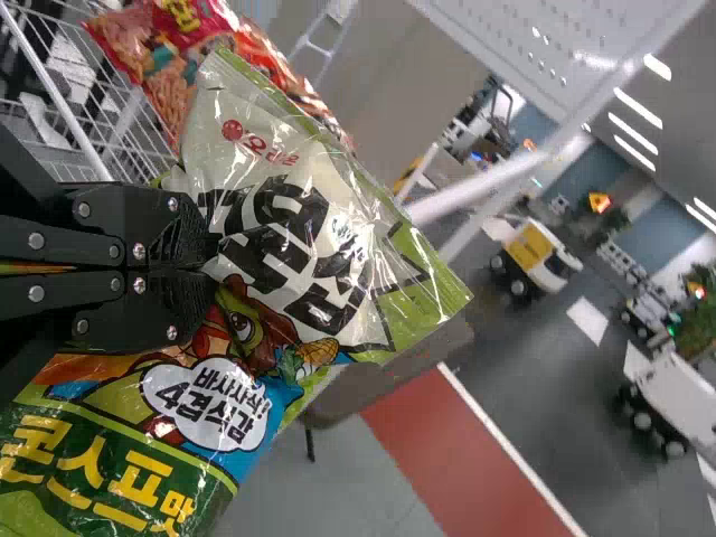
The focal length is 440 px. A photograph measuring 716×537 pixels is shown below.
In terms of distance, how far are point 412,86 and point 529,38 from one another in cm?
152.4

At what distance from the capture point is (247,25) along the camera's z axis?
2.241 feet

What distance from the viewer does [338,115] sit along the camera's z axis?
184.2cm

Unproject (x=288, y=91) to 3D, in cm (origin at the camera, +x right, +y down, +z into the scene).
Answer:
(-10.7, -25.0, 62.8)

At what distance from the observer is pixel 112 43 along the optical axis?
0.689 metres

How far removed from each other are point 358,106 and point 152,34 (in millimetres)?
1182

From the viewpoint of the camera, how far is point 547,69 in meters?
0.472

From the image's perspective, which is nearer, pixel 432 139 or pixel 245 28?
pixel 245 28

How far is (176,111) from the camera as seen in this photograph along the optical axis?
65.7 centimetres

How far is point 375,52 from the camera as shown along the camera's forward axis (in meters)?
1.710

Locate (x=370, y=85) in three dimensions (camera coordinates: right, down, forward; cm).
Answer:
(3.1, -72.1, 175.6)

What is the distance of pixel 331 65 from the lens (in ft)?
5.841

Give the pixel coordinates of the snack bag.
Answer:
(302,252)

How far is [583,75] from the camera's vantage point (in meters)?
0.454

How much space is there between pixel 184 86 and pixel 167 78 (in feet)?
0.139

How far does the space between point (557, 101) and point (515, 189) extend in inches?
3.98

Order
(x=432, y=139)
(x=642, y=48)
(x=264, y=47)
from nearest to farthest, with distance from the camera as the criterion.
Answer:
1. (x=642, y=48)
2. (x=264, y=47)
3. (x=432, y=139)

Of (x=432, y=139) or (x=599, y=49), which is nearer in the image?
(x=599, y=49)
